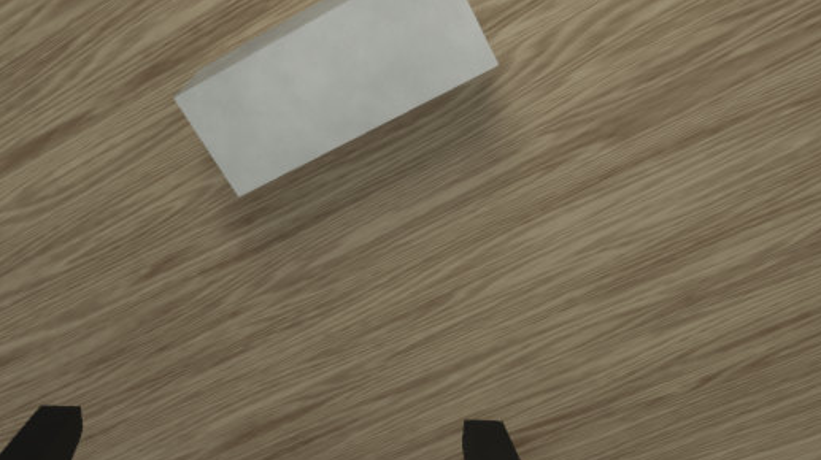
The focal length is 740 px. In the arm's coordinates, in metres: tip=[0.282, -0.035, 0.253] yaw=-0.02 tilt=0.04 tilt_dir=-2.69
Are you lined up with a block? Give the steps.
Block: pixel (337, 70)
Where the gripper would land: (343, 65)
Gap right in the image: about -0.002 m
Gap up in the image: about -0.002 m
Image right, in the arm's axes = (cos(yaw), sin(yaw)) = (cos(-0.02), sin(-0.02)) = (1.000, -0.020)
Image up, in the arm's axes = (-sin(yaw), cos(yaw)) = (0.020, 1.000)
Move = gap right * image right + gap up * image up = -0.002 * (1.000, -0.020) + (-0.002) * (0.020, 1.000) = (-0.002, -0.002) m
New position = tip + move = (0.282, -0.035) + (-0.002, -0.002) = (0.280, -0.037) m
Length of the move = sqrt((-0.002)^2 + (-0.002)^2) = 0.003 m
Lined up (within 0.02 m)? 0.003 < 0.02, so yes
